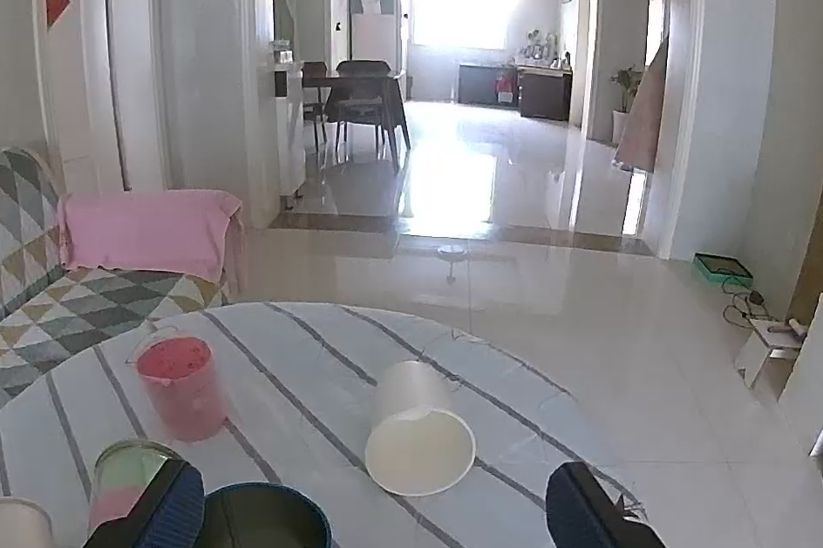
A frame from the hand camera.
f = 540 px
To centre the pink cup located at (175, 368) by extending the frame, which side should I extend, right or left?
Left

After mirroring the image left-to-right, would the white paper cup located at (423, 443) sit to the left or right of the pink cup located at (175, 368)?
Left

